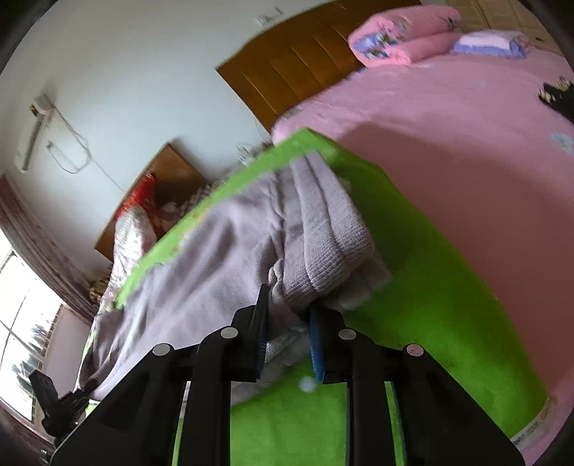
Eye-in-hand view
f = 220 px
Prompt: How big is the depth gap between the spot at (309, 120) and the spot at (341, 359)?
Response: 72.8cm

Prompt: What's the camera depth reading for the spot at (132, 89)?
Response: 101.7cm

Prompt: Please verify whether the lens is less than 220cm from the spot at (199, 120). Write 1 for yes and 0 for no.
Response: 1

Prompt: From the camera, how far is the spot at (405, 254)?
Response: 13.1cm

